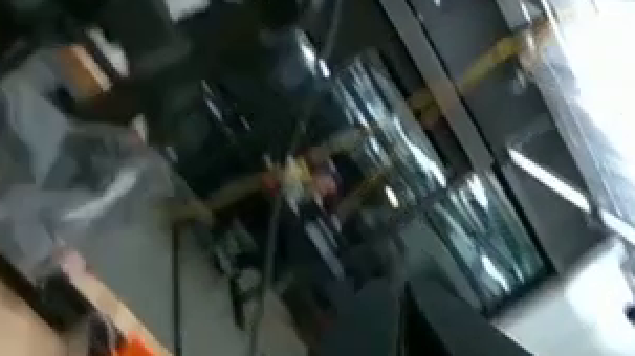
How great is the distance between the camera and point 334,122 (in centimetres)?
440.2

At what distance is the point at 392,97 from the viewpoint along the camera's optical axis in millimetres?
4411

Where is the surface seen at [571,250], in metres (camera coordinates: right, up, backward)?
(1.798, -0.513, -4.744)

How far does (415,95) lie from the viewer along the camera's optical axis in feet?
14.52

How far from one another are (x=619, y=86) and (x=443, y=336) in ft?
13.49

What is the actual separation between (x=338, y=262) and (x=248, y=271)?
0.58 meters

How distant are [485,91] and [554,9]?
77.3 cm

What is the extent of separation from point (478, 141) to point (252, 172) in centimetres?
152.9

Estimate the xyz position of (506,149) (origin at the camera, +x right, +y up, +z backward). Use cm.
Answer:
(128.0, 19.0, -458.4)

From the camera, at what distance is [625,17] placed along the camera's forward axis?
3.38m

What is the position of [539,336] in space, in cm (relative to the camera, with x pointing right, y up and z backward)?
(151.4, -107.8, -455.0)

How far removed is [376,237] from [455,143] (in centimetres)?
82.3

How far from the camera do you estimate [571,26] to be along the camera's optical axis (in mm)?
3833

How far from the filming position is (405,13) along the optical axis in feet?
14.11

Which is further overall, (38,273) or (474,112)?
(474,112)

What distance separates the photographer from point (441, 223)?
181.62 inches

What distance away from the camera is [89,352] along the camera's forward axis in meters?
0.73

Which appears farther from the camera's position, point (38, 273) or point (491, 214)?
point (491, 214)

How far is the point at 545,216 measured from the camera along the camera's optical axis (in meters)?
4.68

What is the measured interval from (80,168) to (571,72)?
13.096 feet
